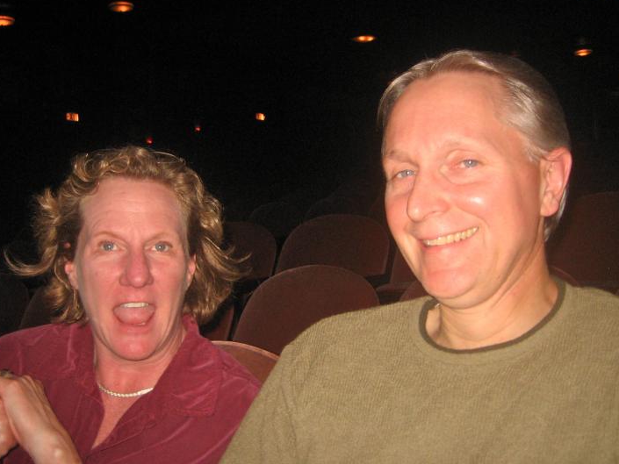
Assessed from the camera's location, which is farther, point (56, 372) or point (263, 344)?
point (263, 344)

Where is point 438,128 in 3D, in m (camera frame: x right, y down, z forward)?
(0.27, -0.22, 1.16)

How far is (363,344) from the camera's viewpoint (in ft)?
4.22

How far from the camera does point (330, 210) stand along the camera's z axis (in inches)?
279

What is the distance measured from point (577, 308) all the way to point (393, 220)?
418 mm

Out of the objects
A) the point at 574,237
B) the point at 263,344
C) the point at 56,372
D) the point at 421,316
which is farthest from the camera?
the point at 574,237

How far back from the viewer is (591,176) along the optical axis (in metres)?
8.77

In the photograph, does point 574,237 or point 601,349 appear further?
point 574,237

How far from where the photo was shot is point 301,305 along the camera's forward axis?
95.2 inches

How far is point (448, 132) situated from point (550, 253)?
254 centimetres

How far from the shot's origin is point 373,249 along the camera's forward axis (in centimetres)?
388

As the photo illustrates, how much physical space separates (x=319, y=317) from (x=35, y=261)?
434 centimetres

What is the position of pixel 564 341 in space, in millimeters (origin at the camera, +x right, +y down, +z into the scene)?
(498, 215, 1093)

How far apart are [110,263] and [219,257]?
388 mm

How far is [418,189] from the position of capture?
3.82 ft

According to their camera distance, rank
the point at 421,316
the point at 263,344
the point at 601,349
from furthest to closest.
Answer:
the point at 263,344 > the point at 421,316 > the point at 601,349

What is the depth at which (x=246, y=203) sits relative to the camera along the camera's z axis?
1194cm

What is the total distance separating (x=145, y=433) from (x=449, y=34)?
11486 millimetres

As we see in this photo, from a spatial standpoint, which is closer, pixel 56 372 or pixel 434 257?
pixel 434 257

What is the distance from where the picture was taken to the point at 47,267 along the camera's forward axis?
73.4 inches

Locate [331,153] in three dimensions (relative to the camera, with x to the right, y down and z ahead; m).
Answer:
(0.63, -2.24, 15.91)

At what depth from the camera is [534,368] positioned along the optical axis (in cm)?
106

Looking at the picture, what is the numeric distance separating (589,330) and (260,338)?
156 centimetres
